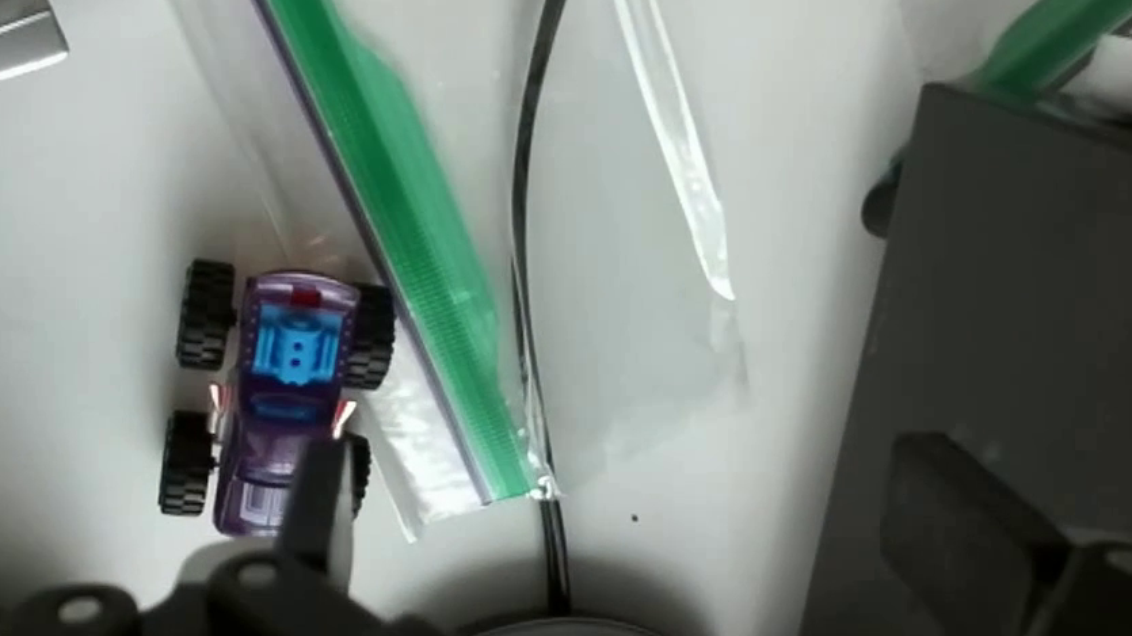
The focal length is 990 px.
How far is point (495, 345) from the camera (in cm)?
27.0
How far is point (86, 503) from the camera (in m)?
0.27
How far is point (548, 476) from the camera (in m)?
0.28
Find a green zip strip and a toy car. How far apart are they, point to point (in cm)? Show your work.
Green zip strip: pixel (366, 110), depth ≈ 24.5 cm
Toy car: pixel (312, 320), depth ≈ 21.8 cm
Difference across the image ≈ 5.4 cm
Depth difference = 24.5 - 21.8 = 2.7 cm
Straight-line distance = √(difference across the image² + depth difference²) = √(5.4² + 2.7²) = 6.0 cm
